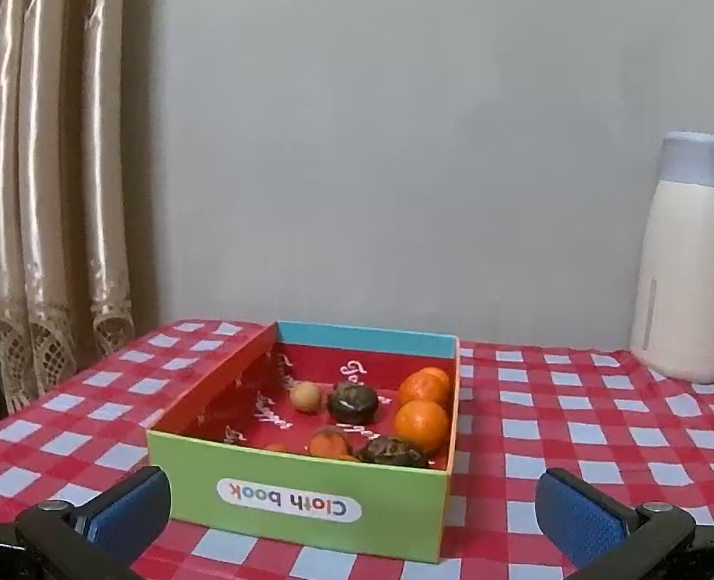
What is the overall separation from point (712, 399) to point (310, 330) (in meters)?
0.41

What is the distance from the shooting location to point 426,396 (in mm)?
416

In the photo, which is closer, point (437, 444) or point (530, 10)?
point (437, 444)

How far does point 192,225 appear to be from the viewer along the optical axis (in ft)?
2.47

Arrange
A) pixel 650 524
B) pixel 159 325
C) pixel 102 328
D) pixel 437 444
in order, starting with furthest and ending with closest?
pixel 159 325 > pixel 102 328 > pixel 437 444 > pixel 650 524

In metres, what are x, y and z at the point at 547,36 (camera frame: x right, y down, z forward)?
(0.233, -0.315, 0.609)

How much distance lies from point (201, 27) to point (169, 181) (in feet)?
0.73

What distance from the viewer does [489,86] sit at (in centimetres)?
63.7

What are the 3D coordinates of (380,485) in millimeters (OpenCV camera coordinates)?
(12, 94, 259)

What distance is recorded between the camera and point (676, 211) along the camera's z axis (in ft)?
1.66

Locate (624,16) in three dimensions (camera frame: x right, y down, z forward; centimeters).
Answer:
(33.0, -34.9, 58.1)

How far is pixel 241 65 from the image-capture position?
695 mm

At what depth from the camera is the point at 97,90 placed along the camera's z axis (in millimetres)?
650

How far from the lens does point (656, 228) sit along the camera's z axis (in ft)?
1.76

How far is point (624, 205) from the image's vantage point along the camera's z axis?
2.059 ft

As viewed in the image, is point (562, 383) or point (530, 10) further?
point (530, 10)

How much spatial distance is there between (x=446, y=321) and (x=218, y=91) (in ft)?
1.42

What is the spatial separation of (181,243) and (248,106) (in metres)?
0.21

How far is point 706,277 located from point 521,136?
27.5 centimetres

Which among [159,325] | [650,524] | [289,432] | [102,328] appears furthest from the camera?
[159,325]

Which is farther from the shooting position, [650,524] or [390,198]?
[390,198]

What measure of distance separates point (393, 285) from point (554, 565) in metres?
0.48

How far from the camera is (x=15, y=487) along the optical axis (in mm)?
305
